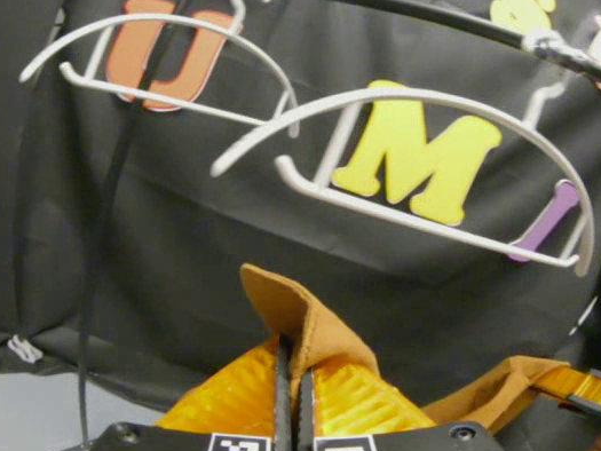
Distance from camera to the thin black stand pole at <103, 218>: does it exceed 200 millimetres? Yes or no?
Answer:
yes
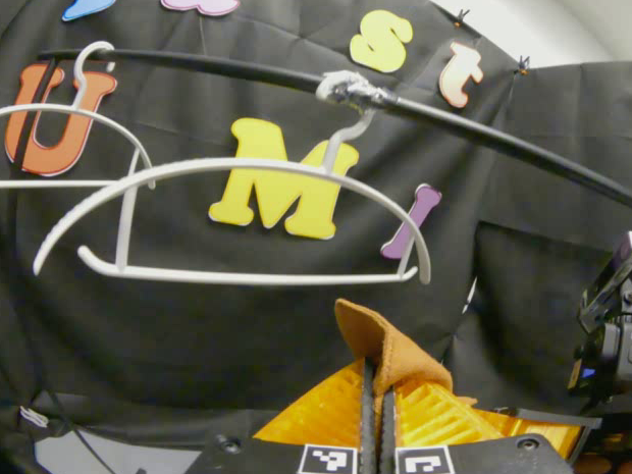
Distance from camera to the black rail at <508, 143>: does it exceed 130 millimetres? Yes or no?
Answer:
yes
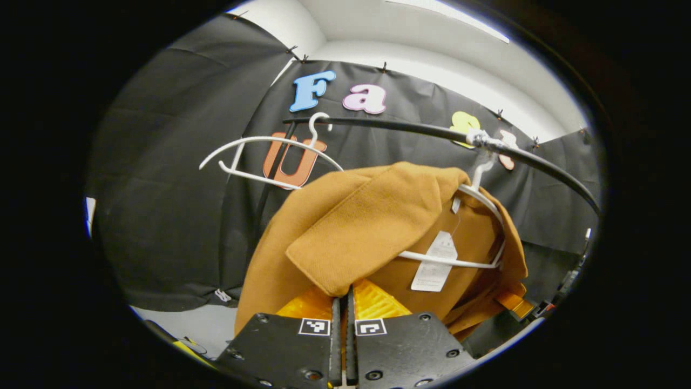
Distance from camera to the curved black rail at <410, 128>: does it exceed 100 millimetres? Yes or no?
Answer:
yes
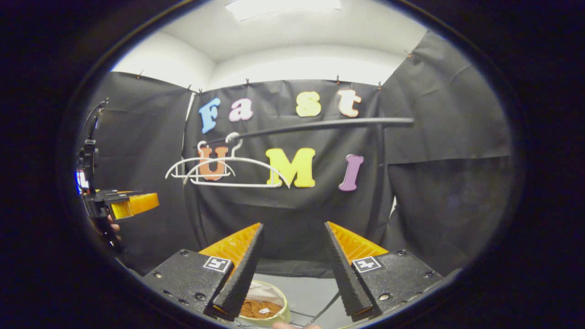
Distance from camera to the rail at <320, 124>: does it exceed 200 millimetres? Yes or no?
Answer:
yes
